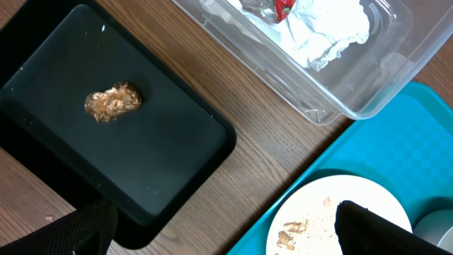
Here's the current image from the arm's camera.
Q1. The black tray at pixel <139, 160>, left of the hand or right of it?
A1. left

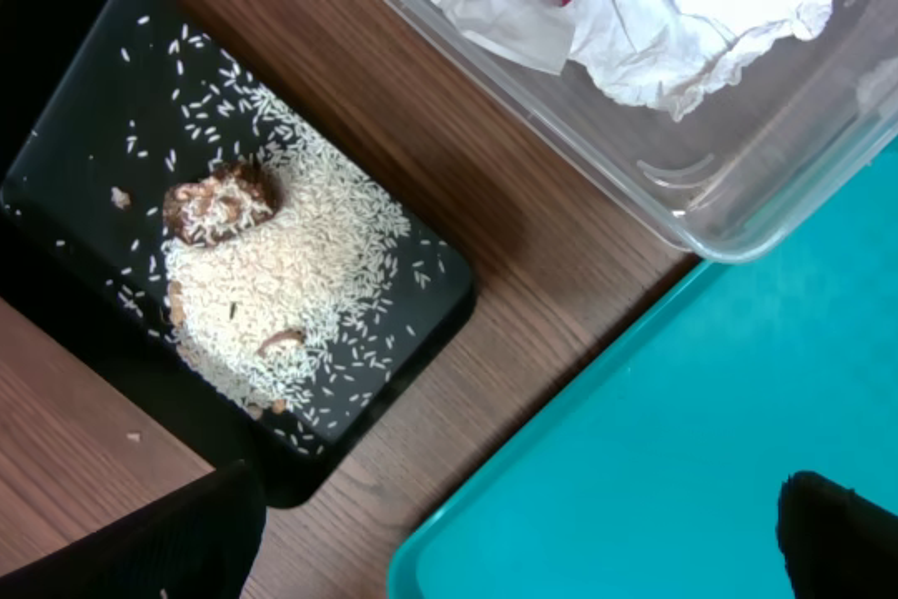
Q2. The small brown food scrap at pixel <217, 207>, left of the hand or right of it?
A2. left

